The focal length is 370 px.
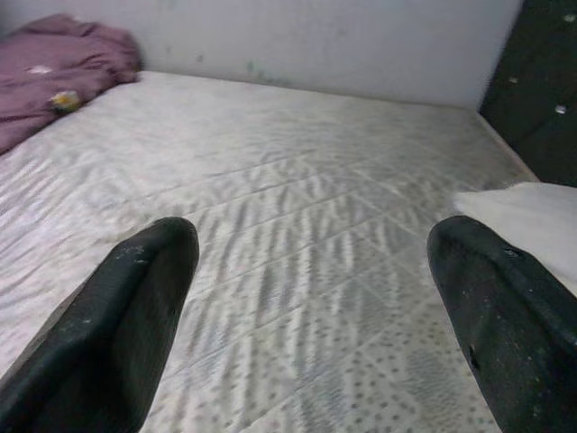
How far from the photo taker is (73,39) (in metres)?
1.220

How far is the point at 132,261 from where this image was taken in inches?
2.81

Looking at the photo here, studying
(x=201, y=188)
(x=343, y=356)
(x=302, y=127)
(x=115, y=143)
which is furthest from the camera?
(x=302, y=127)

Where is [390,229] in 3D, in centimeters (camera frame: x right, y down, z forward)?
(19.1, 2.8, 69.3)

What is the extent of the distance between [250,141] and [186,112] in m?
0.254

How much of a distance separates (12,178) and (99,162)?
6.34 inches

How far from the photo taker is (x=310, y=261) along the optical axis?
0.605 metres

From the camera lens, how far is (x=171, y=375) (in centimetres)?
42.9

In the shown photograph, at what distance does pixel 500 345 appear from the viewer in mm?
69

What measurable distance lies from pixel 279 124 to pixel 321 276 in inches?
22.91

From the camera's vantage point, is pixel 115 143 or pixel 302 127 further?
pixel 302 127

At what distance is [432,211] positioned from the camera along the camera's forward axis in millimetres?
756

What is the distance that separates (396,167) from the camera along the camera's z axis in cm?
89.1

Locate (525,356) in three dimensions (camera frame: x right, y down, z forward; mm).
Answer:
(41, 24, 62)

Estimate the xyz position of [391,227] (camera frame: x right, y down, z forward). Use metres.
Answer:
(0.194, 0.024, 0.698)

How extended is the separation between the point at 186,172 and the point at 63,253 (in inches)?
11.68

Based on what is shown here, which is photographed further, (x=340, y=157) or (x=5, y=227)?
(x=340, y=157)

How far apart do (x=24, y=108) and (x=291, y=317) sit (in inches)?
35.15

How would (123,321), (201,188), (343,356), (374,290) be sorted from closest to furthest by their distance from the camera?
(123,321) < (343,356) < (374,290) < (201,188)

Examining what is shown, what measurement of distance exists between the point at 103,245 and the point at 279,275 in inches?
11.54

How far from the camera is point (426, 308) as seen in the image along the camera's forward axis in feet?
1.797

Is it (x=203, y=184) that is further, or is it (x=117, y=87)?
(x=117, y=87)

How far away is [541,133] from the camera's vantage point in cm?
91.9
